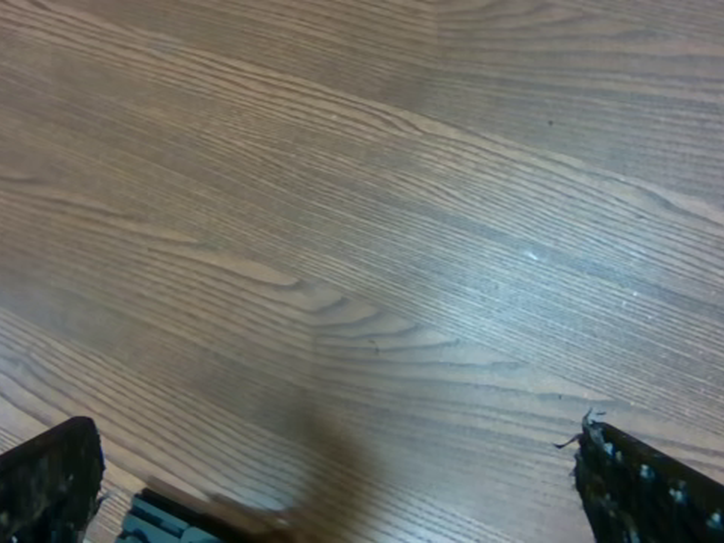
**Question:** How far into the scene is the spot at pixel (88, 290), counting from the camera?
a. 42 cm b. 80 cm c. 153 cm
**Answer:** a

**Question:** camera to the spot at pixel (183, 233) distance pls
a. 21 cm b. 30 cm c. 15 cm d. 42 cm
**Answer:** d

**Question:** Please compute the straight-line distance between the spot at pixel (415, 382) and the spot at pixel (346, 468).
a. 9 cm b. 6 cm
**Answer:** a

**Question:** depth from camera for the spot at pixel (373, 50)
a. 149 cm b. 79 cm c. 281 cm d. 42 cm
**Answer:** d

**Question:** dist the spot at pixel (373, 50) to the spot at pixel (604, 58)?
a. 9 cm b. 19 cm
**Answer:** b

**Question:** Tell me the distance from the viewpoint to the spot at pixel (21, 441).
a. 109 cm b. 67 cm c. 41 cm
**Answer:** c

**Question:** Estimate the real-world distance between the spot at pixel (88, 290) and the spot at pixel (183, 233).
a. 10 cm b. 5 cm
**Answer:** a

